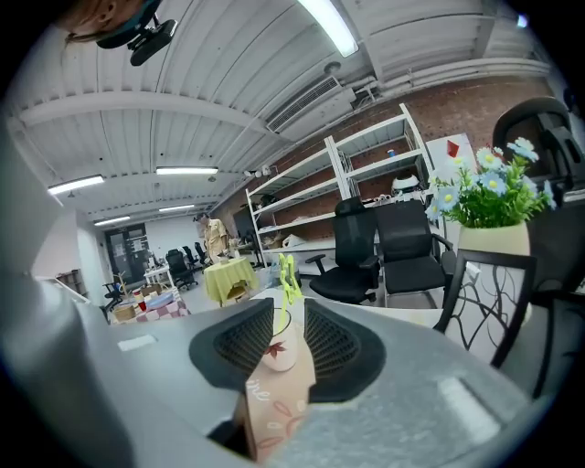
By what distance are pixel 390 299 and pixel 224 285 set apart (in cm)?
179.7

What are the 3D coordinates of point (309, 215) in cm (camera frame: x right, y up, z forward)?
(36.9, 31.3, 265.8)

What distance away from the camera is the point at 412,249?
0.983m

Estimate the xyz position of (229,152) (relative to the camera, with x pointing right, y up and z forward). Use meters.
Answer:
(-1.324, 1.734, 2.643)

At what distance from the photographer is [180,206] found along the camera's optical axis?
3875 mm

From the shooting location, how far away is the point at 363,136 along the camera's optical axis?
136.1 cm

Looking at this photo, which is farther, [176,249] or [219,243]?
[176,249]

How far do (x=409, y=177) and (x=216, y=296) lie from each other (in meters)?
2.574

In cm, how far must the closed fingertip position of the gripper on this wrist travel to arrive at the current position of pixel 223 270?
161.9

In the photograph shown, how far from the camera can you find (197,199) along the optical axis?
181.45 inches

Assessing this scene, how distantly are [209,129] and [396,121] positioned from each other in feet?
8.631

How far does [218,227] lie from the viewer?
231.5cm

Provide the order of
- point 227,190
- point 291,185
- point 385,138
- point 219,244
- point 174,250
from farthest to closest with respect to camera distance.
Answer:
point 227,190 → point 174,250 → point 291,185 → point 219,244 → point 385,138

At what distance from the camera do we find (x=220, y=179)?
3.839 meters

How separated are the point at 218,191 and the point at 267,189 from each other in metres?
3.058

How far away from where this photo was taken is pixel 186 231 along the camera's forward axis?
15.993ft

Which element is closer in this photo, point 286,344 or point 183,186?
point 286,344

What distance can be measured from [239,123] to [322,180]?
5.400ft

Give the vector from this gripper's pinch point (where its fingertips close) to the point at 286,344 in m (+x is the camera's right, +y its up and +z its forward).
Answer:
(0.001, -0.116, 0.066)

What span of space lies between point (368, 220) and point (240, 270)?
1505 millimetres

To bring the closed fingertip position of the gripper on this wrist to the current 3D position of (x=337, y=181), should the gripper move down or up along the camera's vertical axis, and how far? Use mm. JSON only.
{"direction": "up", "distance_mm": 670}

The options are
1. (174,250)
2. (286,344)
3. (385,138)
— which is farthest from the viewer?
(174,250)

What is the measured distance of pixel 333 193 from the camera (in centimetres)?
226.7

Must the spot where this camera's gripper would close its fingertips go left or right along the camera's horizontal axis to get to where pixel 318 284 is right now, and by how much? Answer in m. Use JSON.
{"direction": "right", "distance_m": 0.253}

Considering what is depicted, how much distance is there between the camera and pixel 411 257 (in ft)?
3.298

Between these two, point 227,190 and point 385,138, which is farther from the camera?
point 227,190

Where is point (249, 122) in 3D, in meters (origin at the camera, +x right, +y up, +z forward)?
(-0.647, 1.713, 1.784)
